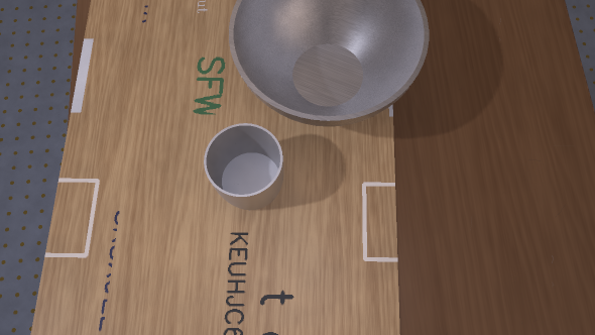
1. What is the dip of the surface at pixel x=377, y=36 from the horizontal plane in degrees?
~50°
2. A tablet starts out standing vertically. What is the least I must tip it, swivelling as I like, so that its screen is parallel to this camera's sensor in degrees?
~70°
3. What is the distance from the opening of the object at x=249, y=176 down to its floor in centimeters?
~5 cm
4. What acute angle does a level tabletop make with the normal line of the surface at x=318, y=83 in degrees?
~90°
